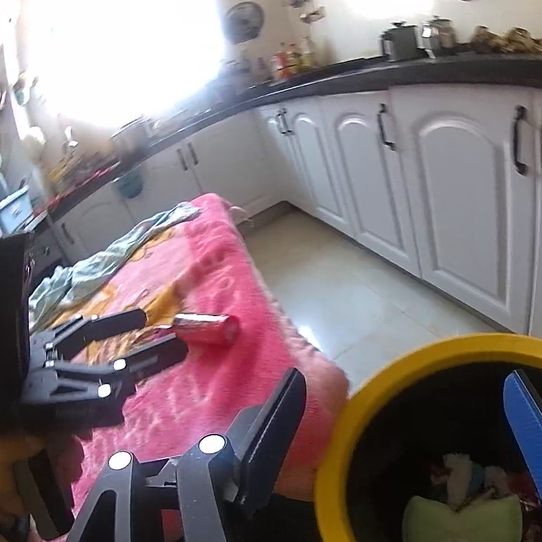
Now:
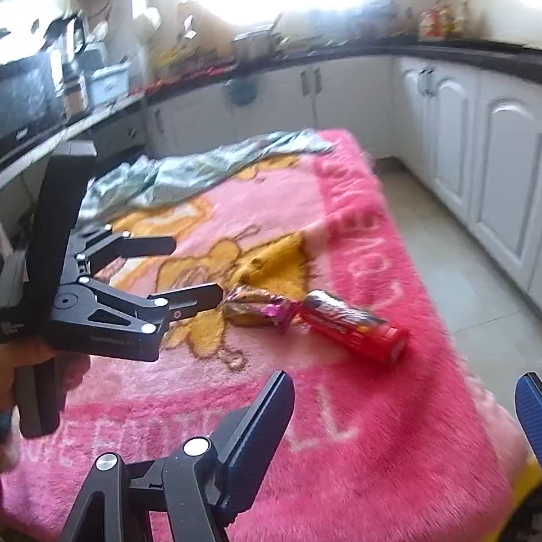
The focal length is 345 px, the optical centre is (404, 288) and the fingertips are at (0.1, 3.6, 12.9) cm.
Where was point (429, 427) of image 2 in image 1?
[256, 376]
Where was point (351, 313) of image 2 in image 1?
[199, 318]
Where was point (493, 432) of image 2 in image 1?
[304, 369]
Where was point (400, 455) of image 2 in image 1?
[237, 400]
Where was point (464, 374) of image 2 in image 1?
[284, 336]
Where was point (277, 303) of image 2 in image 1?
[162, 332]
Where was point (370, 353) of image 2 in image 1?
[213, 340]
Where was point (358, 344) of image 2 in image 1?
[205, 337]
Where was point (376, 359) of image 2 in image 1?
[217, 343]
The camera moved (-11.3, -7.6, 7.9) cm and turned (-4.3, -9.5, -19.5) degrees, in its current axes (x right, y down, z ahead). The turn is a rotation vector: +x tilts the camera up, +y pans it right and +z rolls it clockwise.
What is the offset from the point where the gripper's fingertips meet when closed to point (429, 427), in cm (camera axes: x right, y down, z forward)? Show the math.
Match in image 1: (256, 376)
Lens distortion: too large to triangulate
Depth by eye ≈ 21.5 cm
Right of the camera ≈ 1.7 cm
Down from the camera ≈ 9.2 cm
From the fingertips = (right, down, depth) − fingertips = (1.7, 9.2, 21.5) − (0.1, 3.6, 12.9) = (1.6, 5.6, 8.6) cm
Between the fingers? no
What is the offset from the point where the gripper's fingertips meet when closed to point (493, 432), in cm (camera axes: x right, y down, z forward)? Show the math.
Match in image 1: (304, 369)
Lens distortion: too large to triangulate
Depth by eye ≈ 21.9 cm
Right of the camera ≈ 6.1 cm
Down from the camera ≈ 10.0 cm
From the fingertips = (right, down, depth) − fingertips = (6.1, 10.0, 21.9) − (0.1, 3.6, 12.9) = (6.0, 6.4, 9.0) cm
Between the fingers? no
